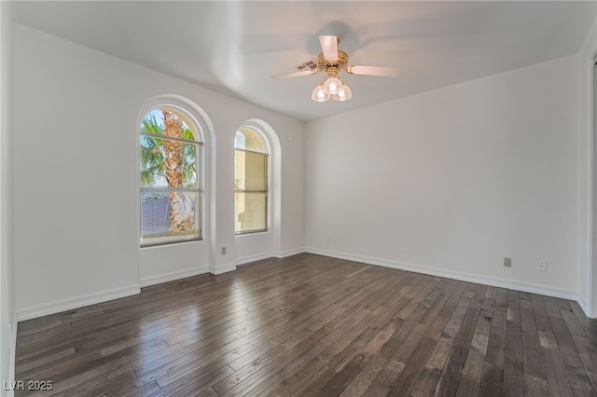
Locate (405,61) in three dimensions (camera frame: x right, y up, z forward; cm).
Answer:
(123, 159, 304)

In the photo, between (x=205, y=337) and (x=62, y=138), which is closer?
(x=205, y=337)

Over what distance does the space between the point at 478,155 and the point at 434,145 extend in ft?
1.93

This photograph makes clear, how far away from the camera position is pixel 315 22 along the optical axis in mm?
2369

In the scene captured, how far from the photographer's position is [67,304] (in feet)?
8.95

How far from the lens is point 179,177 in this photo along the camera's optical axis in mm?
3914

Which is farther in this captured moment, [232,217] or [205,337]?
[232,217]

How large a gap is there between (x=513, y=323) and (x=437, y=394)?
148 centimetres

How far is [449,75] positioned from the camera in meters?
3.46

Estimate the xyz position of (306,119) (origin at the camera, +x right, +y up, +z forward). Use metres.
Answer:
(0.17, 1.64, 5.48)

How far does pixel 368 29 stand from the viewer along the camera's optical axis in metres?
2.46

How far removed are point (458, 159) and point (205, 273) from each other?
411cm

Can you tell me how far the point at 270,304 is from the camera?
9.62 ft

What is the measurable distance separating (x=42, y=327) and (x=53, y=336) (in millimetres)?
281

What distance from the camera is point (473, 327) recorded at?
2.43 m

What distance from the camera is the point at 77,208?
280 centimetres

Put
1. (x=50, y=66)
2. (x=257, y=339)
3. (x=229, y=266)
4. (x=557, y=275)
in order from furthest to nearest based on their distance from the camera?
(x=229, y=266)
(x=557, y=275)
(x=50, y=66)
(x=257, y=339)

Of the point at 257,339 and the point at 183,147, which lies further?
the point at 183,147

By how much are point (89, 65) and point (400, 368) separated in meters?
4.13

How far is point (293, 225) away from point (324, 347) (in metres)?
3.41

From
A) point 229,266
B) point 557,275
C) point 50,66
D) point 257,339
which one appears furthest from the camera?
point 229,266

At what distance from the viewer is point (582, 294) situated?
9.40 ft

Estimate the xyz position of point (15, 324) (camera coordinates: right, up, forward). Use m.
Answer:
(-2.42, -1.08, 2.25)
